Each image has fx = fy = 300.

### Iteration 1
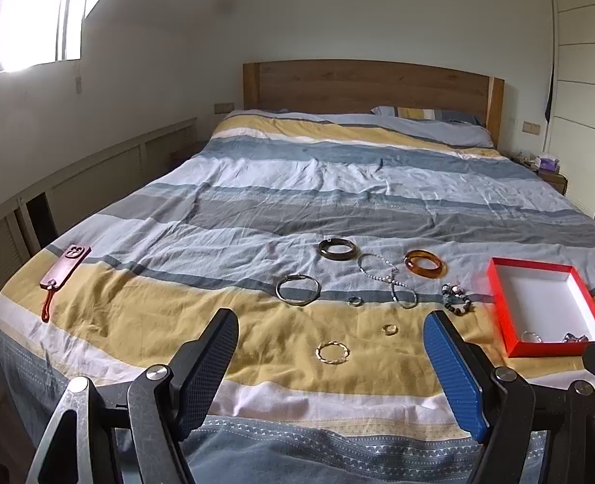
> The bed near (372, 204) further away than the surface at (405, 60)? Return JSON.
{"value": false}
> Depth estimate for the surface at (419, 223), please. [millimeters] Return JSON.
{"value_mm": 660}
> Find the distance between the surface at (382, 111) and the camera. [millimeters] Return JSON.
{"value_mm": 1730}
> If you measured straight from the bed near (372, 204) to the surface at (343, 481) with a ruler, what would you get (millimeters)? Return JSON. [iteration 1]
{"value_mm": 665}

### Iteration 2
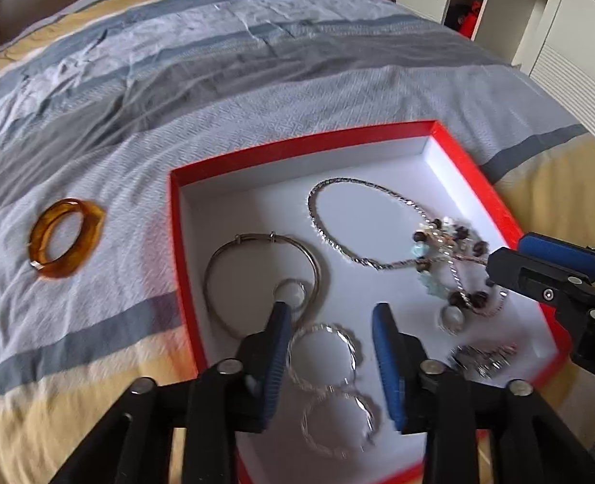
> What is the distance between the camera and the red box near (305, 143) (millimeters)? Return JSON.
{"value_mm": 190}
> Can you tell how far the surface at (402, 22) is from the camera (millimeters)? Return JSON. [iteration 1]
{"value_mm": 1500}

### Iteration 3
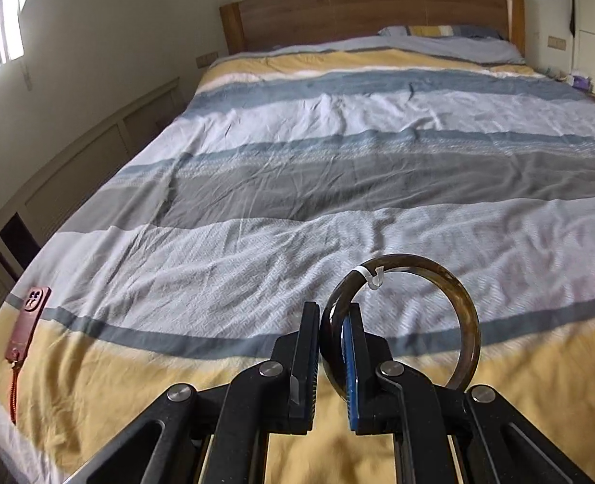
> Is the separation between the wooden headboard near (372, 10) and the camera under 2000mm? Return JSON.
{"value": true}
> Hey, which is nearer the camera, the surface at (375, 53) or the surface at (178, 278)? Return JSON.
{"value": "surface at (178, 278)"}
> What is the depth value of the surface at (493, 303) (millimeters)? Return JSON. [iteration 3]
{"value_mm": 230}
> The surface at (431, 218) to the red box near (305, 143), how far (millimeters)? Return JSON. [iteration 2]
{"value_mm": 105}
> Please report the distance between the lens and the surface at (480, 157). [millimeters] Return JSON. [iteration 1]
{"value_mm": 1271}
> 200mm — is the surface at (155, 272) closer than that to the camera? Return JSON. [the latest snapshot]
{"value": false}
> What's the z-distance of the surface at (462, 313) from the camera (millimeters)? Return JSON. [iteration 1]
{"value_mm": 397}
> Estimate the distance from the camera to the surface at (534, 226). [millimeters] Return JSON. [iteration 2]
{"value_mm": 193}
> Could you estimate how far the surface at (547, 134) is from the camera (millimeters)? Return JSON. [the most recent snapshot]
{"value_mm": 454}
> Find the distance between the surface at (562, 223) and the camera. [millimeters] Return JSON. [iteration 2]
{"value_mm": 191}
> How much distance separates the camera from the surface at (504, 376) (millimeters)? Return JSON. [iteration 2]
{"value_mm": 140}
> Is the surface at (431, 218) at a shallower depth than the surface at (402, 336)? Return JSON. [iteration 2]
{"value": false}
